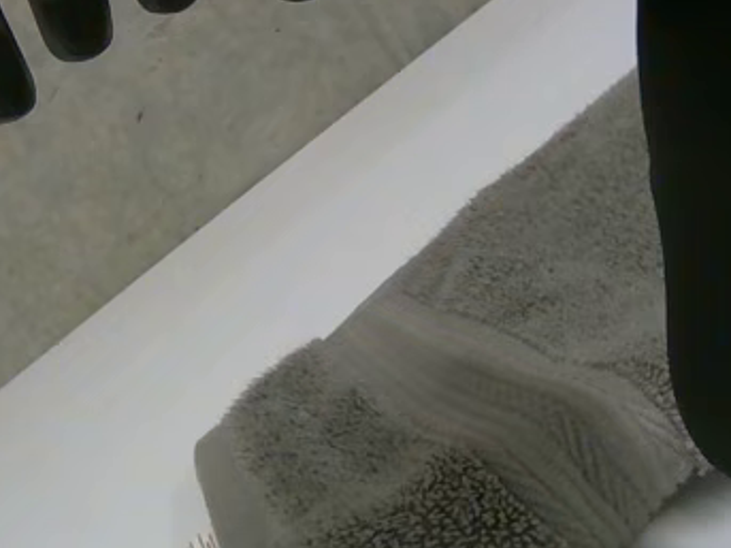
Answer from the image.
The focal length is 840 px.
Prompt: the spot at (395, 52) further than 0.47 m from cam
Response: yep

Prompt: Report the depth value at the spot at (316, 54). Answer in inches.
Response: approximately 27.4 in

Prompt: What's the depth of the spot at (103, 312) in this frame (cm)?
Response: approximately 65.6 cm

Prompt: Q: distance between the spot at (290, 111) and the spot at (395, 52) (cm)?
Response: approximately 10.4 cm

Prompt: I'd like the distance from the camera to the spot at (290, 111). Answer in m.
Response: approximately 0.700 m

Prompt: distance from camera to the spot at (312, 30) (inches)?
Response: approximately 27.2 in

